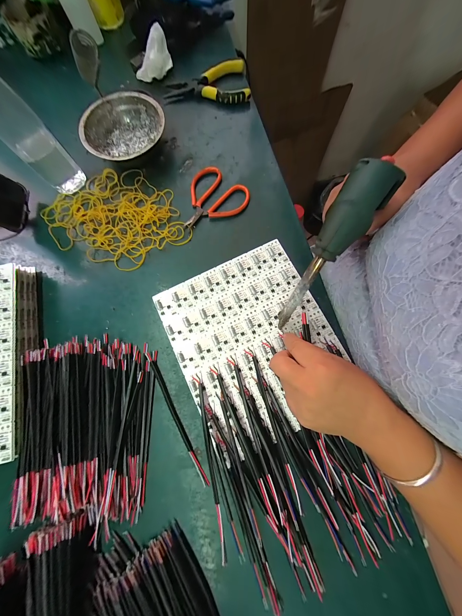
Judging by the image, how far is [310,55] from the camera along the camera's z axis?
0.495 metres

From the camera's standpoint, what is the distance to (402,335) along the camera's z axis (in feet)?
0.552

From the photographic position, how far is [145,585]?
0.201m

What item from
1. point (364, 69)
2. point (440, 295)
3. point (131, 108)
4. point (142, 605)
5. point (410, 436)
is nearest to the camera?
point (440, 295)

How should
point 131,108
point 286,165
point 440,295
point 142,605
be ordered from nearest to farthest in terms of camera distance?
point 440,295
point 142,605
point 131,108
point 286,165

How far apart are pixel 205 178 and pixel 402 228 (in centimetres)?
28.0

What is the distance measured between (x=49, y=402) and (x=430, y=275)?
39.6 cm

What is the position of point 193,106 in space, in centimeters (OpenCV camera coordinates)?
(-6.6, -35.4, 34.7)

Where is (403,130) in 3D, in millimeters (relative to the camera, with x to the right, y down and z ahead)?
(566, -583, 651)

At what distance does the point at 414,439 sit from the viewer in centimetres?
17.2

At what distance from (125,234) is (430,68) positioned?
106.5 centimetres

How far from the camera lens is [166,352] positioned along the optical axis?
0.267m

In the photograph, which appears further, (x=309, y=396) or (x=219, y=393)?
(x=219, y=393)

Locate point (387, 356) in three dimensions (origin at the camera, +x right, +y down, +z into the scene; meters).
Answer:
(0.144, 0.045, 0.182)

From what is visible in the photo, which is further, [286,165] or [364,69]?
[286,165]

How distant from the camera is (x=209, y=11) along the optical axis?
32.6 centimetres

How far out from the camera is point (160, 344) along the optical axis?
0.269 m

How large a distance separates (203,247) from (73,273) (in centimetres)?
19.7

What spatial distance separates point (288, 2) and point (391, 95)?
47.4 centimetres

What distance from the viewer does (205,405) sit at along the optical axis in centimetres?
25.0

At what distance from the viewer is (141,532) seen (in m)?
0.221

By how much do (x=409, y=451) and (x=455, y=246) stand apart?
17.2 cm

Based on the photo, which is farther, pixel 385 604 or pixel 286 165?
pixel 286 165
